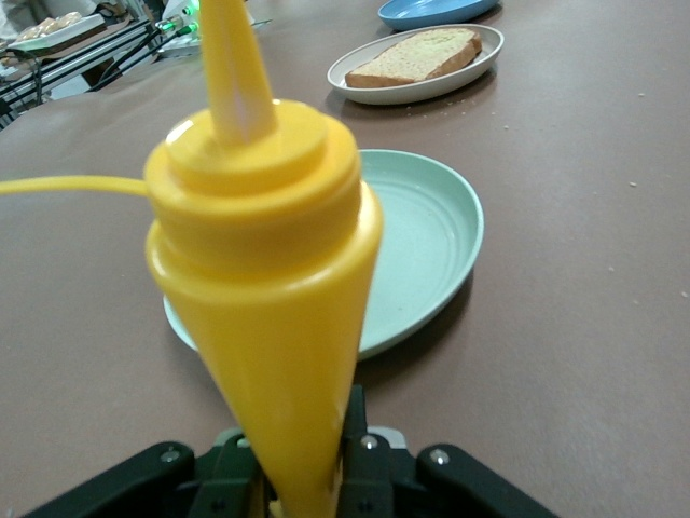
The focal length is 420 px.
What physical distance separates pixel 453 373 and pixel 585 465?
0.062m

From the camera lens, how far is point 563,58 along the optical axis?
1.428ft

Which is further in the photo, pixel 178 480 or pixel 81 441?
pixel 81 441

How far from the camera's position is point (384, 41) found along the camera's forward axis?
54.2cm

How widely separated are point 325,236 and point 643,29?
0.551 m

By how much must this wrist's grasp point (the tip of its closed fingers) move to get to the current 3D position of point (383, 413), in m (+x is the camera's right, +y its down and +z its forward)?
(0.027, 0.010, 0.025)

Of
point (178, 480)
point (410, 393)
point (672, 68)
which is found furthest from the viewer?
point (672, 68)

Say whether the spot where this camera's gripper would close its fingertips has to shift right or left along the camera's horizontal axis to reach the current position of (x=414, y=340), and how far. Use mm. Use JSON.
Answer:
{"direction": "right", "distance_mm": 45}

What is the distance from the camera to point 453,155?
34.2cm

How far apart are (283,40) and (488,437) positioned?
79.6 cm

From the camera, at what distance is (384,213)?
0.292 meters

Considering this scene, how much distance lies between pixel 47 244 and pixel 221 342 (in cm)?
41.7

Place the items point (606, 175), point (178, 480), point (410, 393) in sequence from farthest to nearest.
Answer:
point (606, 175), point (410, 393), point (178, 480)

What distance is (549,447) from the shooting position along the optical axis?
0.163 m

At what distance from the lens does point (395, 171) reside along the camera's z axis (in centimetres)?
31.0

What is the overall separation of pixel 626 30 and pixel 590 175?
0.292m

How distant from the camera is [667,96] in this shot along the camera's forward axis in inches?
13.21

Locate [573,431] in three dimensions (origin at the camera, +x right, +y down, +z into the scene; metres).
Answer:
(0.090, 0.068, 0.165)

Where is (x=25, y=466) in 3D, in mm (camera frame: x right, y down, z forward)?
(-165, 106, 213)

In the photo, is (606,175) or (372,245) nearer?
(372,245)

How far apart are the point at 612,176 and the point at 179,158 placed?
299 millimetres

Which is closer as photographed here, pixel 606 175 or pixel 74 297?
pixel 606 175

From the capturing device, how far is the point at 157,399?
225 mm

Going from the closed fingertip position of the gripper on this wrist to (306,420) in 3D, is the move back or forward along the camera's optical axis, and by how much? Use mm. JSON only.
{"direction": "back", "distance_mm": 75}

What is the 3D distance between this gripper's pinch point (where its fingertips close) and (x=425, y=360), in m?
0.065

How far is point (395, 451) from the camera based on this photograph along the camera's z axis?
0.398 ft

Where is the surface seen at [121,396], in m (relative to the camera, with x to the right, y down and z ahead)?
(-0.127, 0.076, 0.232)
